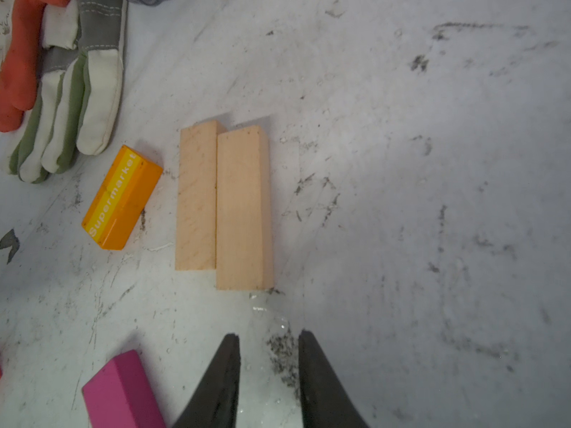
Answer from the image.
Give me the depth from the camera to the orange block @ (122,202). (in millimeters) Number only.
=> 140
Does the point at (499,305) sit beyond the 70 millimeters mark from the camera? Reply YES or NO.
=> YES
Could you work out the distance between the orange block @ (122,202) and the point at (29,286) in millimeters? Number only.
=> 124
